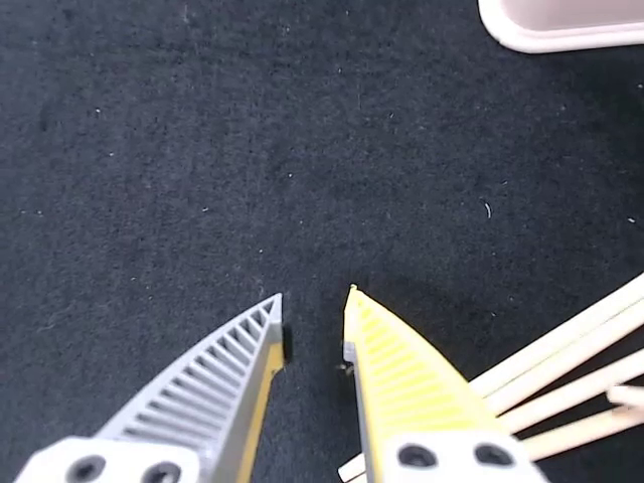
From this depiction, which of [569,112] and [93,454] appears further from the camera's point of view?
[569,112]

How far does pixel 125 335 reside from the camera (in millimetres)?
152

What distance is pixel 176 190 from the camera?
161 mm

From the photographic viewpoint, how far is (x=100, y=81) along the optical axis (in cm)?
17.4

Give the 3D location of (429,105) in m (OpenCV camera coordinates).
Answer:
(0.040, -0.045, 0.157)

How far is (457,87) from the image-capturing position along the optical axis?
158 mm

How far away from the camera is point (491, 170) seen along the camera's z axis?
0.150 m

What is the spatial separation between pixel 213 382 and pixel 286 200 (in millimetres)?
75

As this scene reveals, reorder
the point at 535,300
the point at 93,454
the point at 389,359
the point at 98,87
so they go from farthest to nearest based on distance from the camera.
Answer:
1. the point at 98,87
2. the point at 535,300
3. the point at 389,359
4. the point at 93,454

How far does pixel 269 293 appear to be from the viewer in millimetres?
149

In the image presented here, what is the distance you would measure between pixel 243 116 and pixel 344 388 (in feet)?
0.326

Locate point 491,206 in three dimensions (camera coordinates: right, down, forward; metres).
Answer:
(0.058, -0.009, 0.147)

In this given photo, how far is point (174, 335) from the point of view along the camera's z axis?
150 millimetres

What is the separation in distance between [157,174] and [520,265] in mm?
125

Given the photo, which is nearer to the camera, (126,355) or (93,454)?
(93,454)

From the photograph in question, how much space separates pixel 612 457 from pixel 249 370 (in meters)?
0.108

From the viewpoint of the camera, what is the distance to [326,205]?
15.4 centimetres
